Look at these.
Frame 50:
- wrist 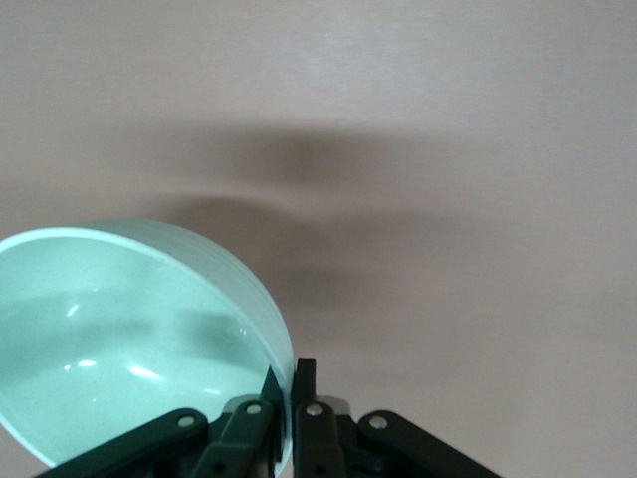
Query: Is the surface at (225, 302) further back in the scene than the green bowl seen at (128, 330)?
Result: no
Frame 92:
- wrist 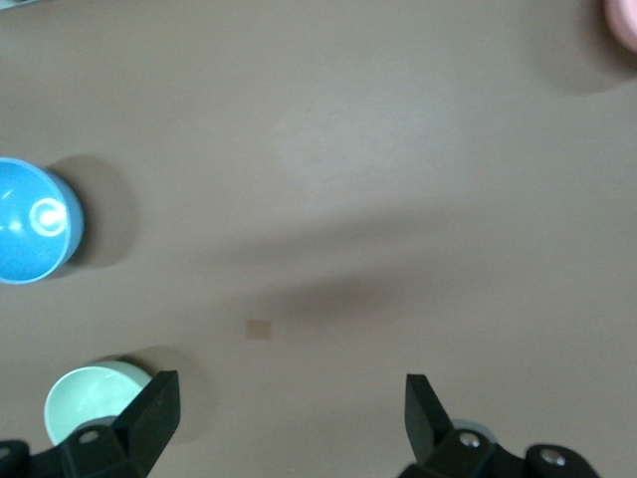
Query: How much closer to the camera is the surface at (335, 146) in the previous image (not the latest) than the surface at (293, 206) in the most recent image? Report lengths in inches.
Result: 8.1 inches
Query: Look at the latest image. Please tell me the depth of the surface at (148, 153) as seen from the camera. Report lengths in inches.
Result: 17.5 inches
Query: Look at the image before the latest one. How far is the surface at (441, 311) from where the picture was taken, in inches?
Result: 10.5 inches
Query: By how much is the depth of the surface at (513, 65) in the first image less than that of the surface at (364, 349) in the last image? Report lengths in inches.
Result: 9.7 inches
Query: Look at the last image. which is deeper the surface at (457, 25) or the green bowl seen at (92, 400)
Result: the green bowl seen at (92, 400)
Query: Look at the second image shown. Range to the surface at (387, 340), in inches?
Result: 18.0 inches
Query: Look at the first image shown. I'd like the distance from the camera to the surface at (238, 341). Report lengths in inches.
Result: 7.6 inches
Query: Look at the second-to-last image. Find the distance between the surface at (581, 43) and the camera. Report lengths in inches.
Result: 8.2 inches
